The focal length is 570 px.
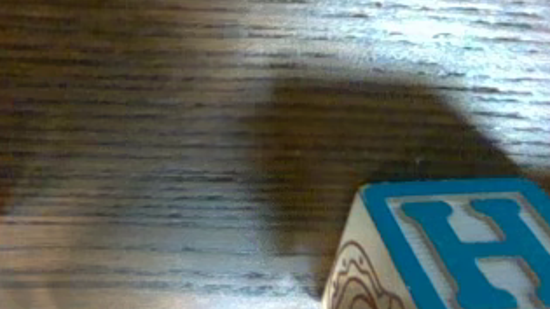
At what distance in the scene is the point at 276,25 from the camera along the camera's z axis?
0.231 feet

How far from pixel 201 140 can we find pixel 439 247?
0.035 meters

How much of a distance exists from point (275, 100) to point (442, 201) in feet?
0.101

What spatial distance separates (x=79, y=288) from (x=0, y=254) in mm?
15

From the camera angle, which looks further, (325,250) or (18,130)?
(325,250)

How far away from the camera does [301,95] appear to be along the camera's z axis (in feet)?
0.255

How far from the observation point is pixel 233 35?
0.229 ft

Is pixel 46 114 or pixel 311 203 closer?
pixel 46 114

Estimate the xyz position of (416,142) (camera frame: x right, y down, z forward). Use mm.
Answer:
(20, -2, 88)

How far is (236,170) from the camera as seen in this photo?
83 mm

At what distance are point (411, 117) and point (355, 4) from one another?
2.1 centimetres

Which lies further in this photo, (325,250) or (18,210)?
(325,250)

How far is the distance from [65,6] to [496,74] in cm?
5.9

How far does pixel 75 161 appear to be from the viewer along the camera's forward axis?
7.5cm

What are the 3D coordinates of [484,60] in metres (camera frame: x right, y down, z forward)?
(0.028, -0.013, 0.082)

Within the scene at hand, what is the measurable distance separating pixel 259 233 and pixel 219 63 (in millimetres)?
32

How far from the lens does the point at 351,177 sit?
9.0 centimetres

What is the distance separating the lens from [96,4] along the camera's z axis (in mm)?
62

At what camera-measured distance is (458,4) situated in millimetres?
75

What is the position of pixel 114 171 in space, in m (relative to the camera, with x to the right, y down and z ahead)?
(-0.023, 0.002, 0.078)

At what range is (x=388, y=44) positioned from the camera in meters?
0.076
